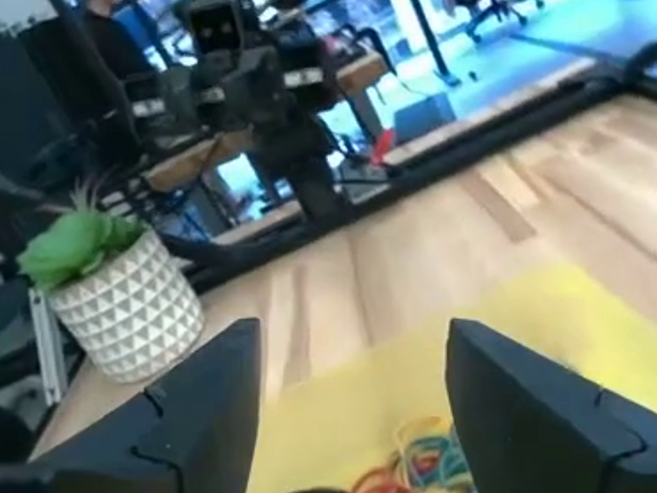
The picture puts the point at <25, 96> at a depth of 330.4 cm.
The distance from the camera to the point at <584, 267> is 43.4 cm.
In this image, the depth of the point at <210, 132> is roughly 50.0 cm.
Comparing the point at <506, 420> and the point at <650, 324>, the more distant object is the point at <650, 324>.
